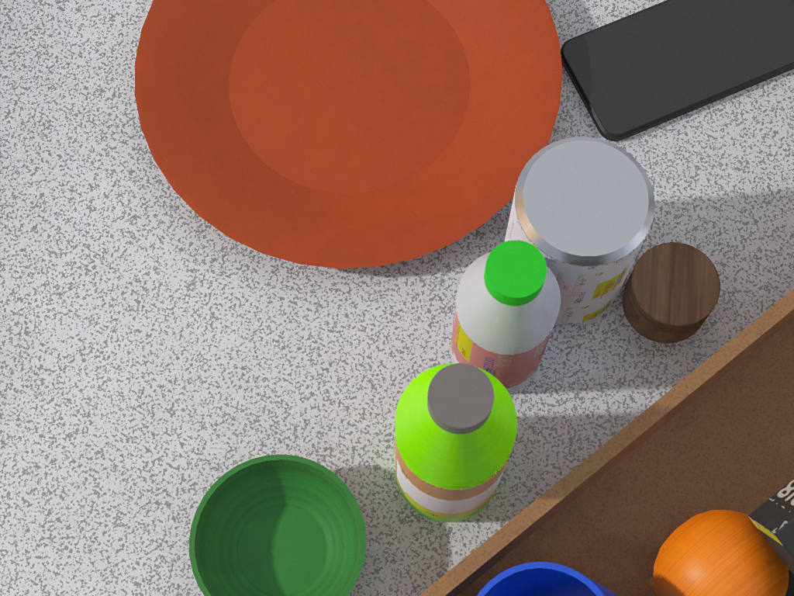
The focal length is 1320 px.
**Question:** For this photo, is the surface at column 215, row 434 or the bottle at column 453, row 441 closer to the camera?
**Answer:** The bottle at column 453, row 441

**Question:** depth of the can at column 583, row 220
**Answer:** About 0.690 m

**Question:** More than 2 m between the camera and the cylinder at column 671, row 292?
**Answer:** No

**Question:** Please report the distance between the lens and the surface at column 785, row 390.
**Answer:** About 0.771 m

**Question:** What's the distance from my viewpoint to the surface at column 201, row 8?
**Answer:** About 0.840 m

**Question:** Between the surface at column 466, row 492 and the surface at column 463, row 125, which is at greater depth?
**Answer:** The surface at column 463, row 125

**Question:** Estimate the real-world distance between the cylinder at column 671, row 292 and the bottle at column 453, row 441.
**Answer:** About 0.206 m

